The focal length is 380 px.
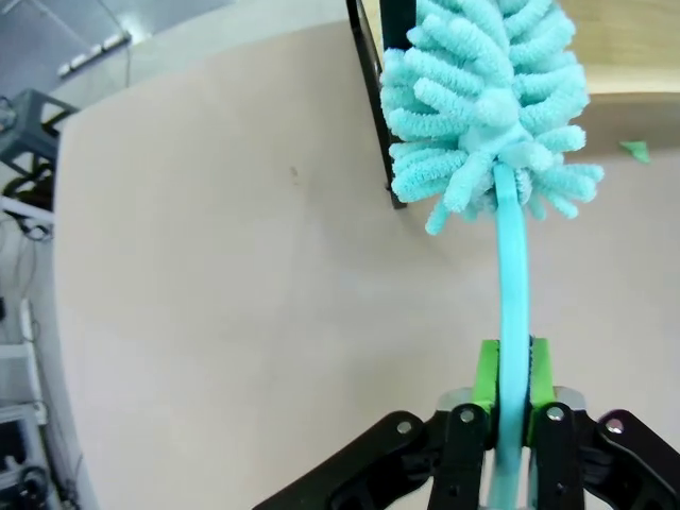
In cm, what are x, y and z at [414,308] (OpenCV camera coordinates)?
(5.8, 2.9, 32.8)

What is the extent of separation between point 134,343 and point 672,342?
573 millimetres

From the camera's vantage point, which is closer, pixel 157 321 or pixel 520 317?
pixel 520 317

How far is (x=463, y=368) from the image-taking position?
1.070 feet

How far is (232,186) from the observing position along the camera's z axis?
32.9 centimetres

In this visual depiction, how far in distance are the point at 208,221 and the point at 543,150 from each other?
28.0 cm

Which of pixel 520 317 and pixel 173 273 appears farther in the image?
pixel 173 273

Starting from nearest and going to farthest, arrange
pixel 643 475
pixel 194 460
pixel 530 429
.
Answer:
1. pixel 643 475
2. pixel 530 429
3. pixel 194 460

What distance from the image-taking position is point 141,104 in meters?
0.33

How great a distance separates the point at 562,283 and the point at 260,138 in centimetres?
32.2

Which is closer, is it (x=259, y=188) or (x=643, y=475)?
(x=643, y=475)

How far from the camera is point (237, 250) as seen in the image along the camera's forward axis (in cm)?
32.2

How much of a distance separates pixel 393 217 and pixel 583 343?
0.23m

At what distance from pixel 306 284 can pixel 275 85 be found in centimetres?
20.2

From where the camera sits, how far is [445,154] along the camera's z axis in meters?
0.14

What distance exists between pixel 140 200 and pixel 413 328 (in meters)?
0.28

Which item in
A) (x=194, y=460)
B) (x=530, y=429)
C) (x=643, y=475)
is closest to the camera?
(x=643, y=475)

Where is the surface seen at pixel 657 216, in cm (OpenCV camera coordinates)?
(36.1, -6.8, 34.2)

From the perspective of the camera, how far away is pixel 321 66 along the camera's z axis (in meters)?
0.35

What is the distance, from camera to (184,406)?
30.0 cm

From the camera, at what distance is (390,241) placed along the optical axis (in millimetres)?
334

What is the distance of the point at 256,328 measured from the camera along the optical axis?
0.32m

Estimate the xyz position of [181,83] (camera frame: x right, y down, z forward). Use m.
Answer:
(-0.171, -0.196, 0.334)
